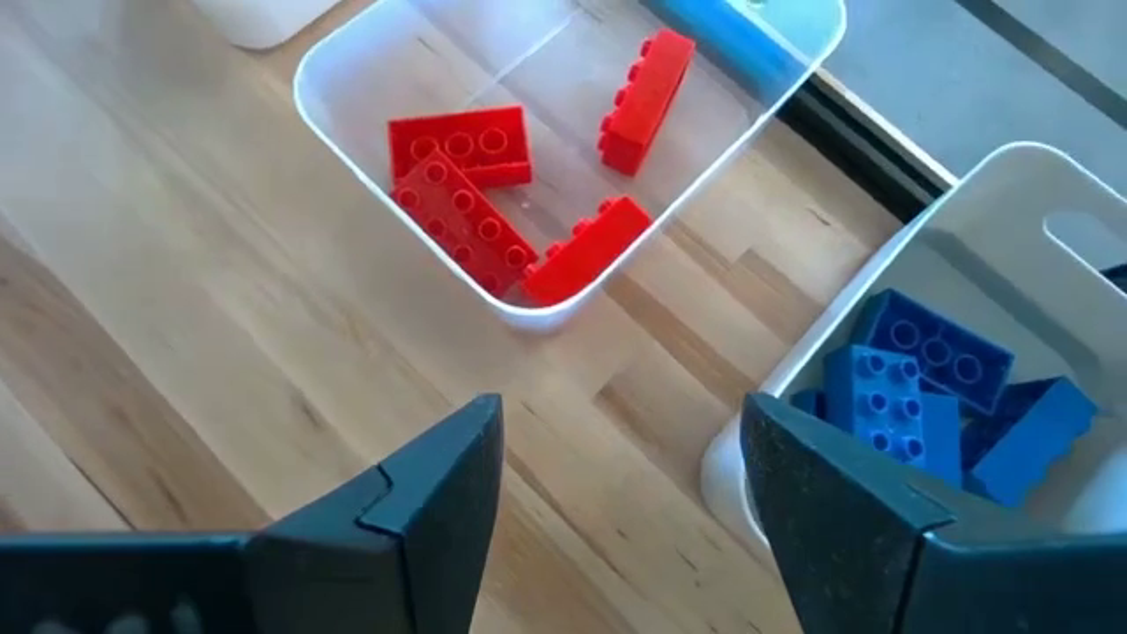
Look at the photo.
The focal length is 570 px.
* **breadth of the red block at 643,99:** 2.3 cm
* **max dimension of the red block at 643,99:** 7.2 cm
* **the small blue plastic brick at 874,407/the red block at 643,99 closer to camera:** The small blue plastic brick
* **camera range to the blue block at 964,363:** 26.1 cm
